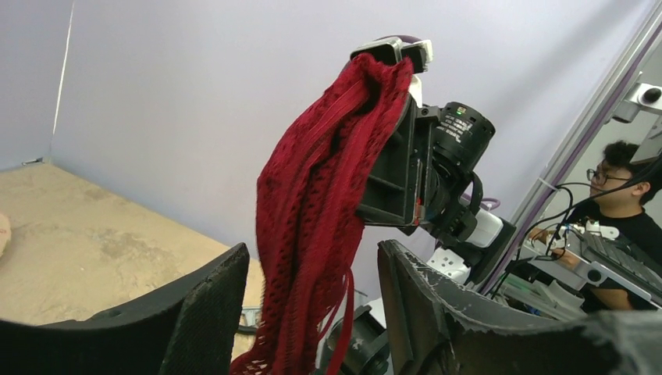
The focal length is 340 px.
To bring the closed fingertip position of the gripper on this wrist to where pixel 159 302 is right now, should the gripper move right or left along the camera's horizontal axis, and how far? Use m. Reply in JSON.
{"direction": "left", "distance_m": 0.035}

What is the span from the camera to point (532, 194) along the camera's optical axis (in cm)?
67.1

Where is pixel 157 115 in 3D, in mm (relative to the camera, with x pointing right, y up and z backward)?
(-394, 166, -734)

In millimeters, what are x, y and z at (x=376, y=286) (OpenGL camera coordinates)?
(97, -228, -800)

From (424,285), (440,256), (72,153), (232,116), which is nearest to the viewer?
(424,285)

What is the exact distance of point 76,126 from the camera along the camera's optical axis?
0.77m

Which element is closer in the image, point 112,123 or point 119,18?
point 119,18

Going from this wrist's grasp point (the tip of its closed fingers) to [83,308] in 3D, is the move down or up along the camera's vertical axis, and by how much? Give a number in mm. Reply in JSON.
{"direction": "down", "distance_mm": 145}

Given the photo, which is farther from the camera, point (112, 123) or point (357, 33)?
point (112, 123)

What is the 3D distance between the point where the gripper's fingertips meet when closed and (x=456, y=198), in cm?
24.5

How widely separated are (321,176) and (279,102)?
0.61 meters

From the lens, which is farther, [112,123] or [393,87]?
[112,123]

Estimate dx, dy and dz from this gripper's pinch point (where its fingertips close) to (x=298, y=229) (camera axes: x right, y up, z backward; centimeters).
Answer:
(-0.6, 1.1, 2.8)

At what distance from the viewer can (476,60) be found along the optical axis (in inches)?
24.87

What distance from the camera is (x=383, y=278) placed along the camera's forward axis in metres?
0.13

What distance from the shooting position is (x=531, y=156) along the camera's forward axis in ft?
2.19

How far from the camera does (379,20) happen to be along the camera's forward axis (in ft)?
2.08

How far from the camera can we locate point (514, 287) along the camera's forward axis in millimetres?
1233

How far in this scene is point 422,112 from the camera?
26.3 centimetres

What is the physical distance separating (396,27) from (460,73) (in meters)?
0.15

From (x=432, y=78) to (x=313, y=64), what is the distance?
0.23m

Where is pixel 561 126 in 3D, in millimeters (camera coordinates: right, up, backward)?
(437, 125, -643)

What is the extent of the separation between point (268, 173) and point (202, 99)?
66.0 cm

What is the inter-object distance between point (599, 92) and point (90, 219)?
3.224ft

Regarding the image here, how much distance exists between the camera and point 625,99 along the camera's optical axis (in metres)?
0.58

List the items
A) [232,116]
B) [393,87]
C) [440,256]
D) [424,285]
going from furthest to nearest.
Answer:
[232,116] → [440,256] → [393,87] → [424,285]

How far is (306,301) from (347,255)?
0.02 metres
